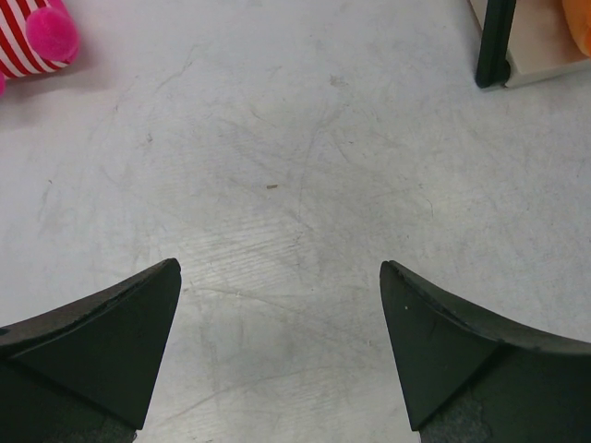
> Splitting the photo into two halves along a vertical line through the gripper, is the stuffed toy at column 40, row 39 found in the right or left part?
left
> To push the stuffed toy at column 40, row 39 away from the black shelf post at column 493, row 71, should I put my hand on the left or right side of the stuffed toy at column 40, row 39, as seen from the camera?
right
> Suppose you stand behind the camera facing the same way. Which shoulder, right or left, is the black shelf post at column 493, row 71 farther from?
left
